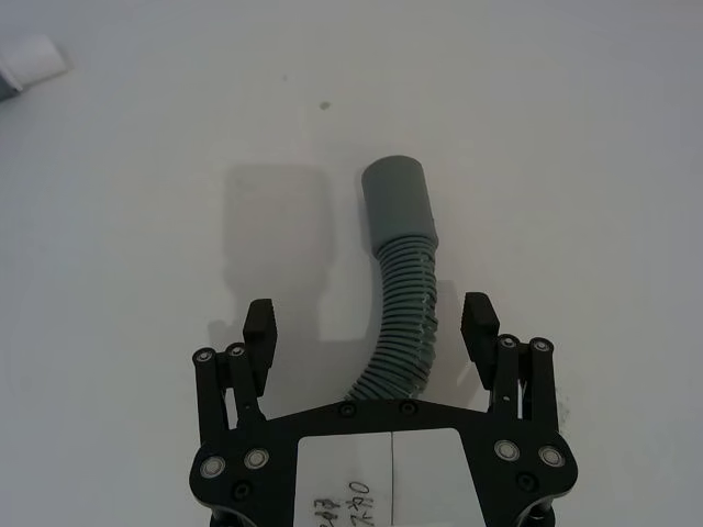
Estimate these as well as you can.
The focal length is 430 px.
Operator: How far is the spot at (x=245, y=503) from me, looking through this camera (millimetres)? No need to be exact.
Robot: The spot at (x=245, y=503) is at a depth of 95 mm.
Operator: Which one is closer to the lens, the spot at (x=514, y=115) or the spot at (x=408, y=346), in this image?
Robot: Of the spot at (x=514, y=115) and the spot at (x=408, y=346), the shallower in depth is the spot at (x=408, y=346).
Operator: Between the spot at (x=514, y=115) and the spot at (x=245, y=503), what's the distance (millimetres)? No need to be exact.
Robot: The distance separating the spot at (x=514, y=115) and the spot at (x=245, y=503) is roughly 199 mm.
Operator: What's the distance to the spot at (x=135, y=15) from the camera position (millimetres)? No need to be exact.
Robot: The image puts the spot at (x=135, y=15) at a depth of 225 mm.
